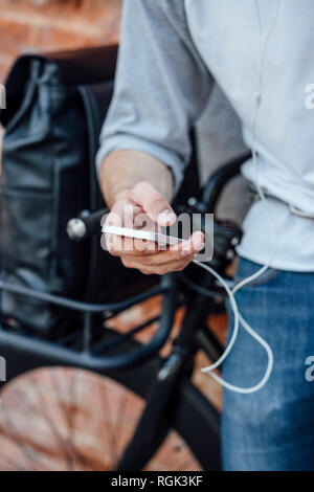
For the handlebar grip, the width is 0.03 m.
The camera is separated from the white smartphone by 1.17 m.
